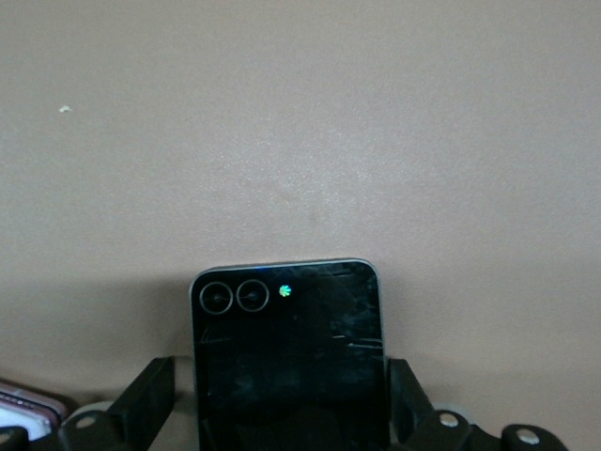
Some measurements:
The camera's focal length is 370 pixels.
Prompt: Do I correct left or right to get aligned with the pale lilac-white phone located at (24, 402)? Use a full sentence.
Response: To center on the pale lilac-white phone located at (24, 402), the arm must translate left.

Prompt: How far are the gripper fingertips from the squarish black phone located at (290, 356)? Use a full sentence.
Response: Measured at the fingertips, my distance to the squarish black phone located at (290, 356) is 0.037 m.

